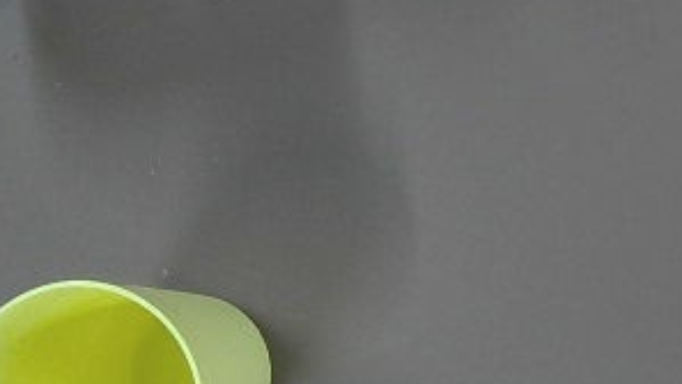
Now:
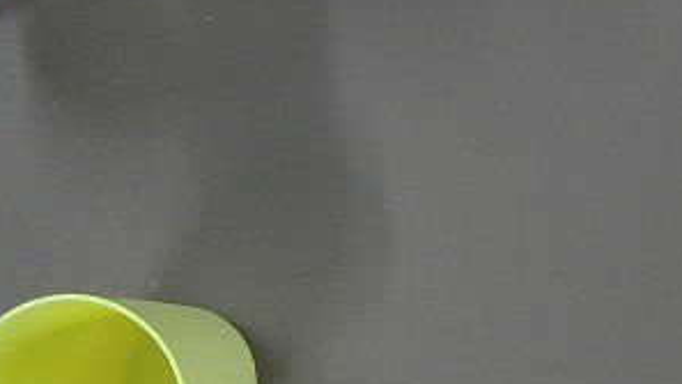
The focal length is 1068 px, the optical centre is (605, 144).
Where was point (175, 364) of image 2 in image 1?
[189, 354]
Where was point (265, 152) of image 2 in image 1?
[279, 135]
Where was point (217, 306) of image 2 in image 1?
[230, 295]
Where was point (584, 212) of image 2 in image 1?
[612, 197]
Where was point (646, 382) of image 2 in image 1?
[677, 374]
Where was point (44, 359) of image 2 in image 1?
[51, 350]
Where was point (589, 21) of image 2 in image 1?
out of view
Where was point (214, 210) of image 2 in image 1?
[226, 195]
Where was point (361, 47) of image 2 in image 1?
[379, 25]
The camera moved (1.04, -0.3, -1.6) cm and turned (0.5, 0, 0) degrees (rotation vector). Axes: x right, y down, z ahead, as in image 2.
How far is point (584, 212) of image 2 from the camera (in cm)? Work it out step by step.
Match in image 1: (612, 197)
Lens distortion: small
With the camera's turn undone = (612, 197) rotated by (-0.5, 0, 0) degrees = (612, 206)
Disparity in x = 612 - 584 = 28 px
Pixels from centre = 612 - 605 = 7 px
Depth = (focal length × move right - pixels from centre × move ahead) / disparity = (1068 × 1.04 - 7 × (-1.6)) / 28 = (1110.72 - (-11.2)) / 28 = 1121.92 / 28 = 40.1 cm
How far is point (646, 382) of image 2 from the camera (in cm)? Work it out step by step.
Match in image 1: (677, 374)
Lens distortion: small
With the camera's turn undone = (677, 374) rotated by (-0.5, 0, 0) degrees = (677, 384)
Disparity in x = 677 - 646 = 31 px
Pixels from centre = 677 - 605 = 72 px
Depth = (focal length × move right - pixels from centre × move ahead) / disparity = (1068 × 1.04 - 72 × (-1.6)) / 31 = (1110.72 - (-115.2)) / 31 = 1225.92 / 31 = 39.5 cm
